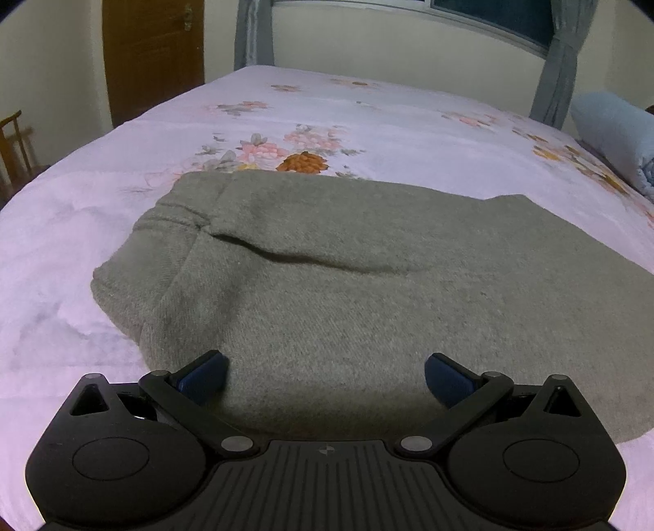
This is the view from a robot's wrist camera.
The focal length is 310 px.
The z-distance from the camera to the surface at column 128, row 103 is 1.462 m.
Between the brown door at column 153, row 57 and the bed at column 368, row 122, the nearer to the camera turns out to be the bed.
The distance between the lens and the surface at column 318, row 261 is 0.180 m.
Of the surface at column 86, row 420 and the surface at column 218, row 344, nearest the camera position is the surface at column 86, row 420.
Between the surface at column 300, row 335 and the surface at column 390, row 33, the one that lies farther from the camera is the surface at column 390, row 33.
